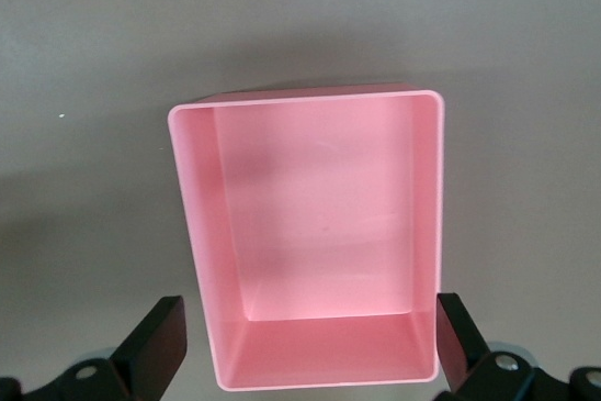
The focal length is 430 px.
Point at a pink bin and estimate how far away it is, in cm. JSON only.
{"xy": [316, 212], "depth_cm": 50.6}
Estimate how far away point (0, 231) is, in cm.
51.2
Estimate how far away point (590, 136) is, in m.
0.48
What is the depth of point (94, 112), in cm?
46.7
